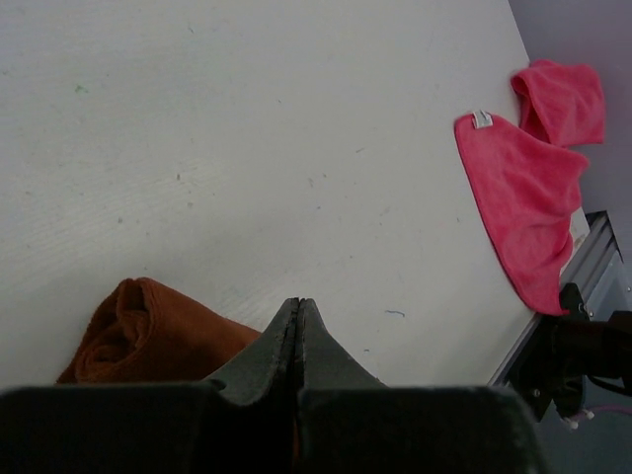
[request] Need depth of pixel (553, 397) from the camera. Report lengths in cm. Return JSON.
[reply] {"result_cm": 45}
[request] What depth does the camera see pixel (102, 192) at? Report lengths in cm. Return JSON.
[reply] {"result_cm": 22}
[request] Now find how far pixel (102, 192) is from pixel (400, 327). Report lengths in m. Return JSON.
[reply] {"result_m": 0.25}
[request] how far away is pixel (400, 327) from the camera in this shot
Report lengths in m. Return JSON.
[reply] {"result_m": 0.34}
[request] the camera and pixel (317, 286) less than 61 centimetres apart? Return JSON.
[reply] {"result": true}
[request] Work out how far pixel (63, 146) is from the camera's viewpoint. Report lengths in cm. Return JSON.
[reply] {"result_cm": 21}
